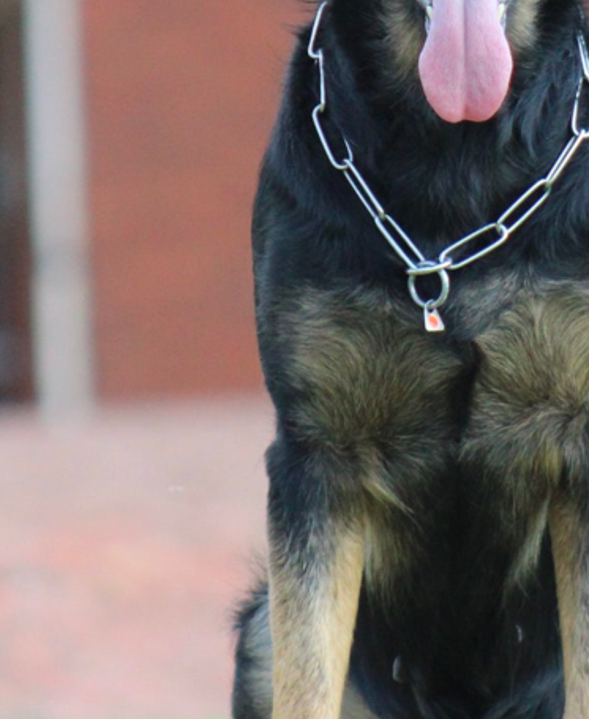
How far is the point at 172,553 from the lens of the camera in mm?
12197

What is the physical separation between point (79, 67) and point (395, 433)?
696 inches

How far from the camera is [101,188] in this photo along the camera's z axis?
21.6 m

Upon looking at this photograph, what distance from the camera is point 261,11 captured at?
71.3ft

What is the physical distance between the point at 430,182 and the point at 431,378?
42cm

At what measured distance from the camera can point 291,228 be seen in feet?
13.9

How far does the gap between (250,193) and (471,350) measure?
17.8 metres

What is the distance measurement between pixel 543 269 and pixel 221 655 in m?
7.52

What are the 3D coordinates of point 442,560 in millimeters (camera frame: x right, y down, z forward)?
(300, 404, 4316)

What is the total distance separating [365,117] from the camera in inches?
172

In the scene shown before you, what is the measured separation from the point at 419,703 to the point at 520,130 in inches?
48.0

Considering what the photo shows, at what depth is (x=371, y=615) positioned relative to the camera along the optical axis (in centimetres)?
447

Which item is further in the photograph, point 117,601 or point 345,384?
point 117,601

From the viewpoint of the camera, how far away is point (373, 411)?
4.14 metres

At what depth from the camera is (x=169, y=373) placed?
71.5 ft

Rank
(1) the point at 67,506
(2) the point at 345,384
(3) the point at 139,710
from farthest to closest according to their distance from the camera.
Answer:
(1) the point at 67,506 → (3) the point at 139,710 → (2) the point at 345,384

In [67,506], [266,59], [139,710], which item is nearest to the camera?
[139,710]

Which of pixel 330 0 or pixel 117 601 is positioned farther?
pixel 117 601

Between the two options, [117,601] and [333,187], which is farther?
[117,601]

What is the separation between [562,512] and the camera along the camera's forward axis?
4.18 metres

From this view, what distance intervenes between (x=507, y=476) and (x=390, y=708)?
2.17 feet

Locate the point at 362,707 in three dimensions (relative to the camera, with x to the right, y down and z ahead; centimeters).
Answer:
(15, 73, 457)

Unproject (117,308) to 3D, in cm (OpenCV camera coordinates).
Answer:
(-178, -51, 2158)
